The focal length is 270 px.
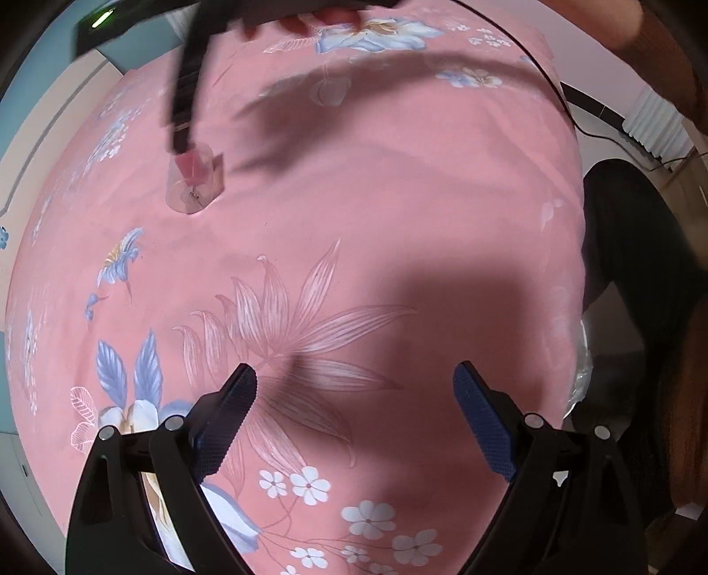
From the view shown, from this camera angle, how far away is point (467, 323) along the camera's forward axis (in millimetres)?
136

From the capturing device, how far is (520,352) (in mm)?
129

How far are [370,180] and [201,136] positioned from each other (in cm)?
23.3

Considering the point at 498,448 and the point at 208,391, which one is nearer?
the point at 498,448

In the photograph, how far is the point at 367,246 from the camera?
0.524 feet

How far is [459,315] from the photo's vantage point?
0.138 m

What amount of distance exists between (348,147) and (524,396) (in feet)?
0.697

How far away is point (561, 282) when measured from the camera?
140mm

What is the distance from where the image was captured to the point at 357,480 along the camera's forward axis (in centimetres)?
12.1

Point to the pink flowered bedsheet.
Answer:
(398,220)

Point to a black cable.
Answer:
(551,82)

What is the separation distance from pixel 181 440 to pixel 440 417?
0.387 ft

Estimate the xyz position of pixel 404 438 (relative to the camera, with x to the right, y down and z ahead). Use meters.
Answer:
(0.025, 0.075, 0.125)

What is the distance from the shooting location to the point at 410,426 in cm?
12.6

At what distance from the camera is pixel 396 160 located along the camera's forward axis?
180 millimetres

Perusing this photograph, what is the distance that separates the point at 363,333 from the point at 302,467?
85 mm

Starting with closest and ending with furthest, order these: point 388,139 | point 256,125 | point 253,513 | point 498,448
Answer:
point 498,448 → point 253,513 → point 388,139 → point 256,125

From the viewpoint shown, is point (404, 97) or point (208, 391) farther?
point (404, 97)

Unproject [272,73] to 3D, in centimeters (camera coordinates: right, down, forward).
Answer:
(-11.1, -29.0, 25.7)
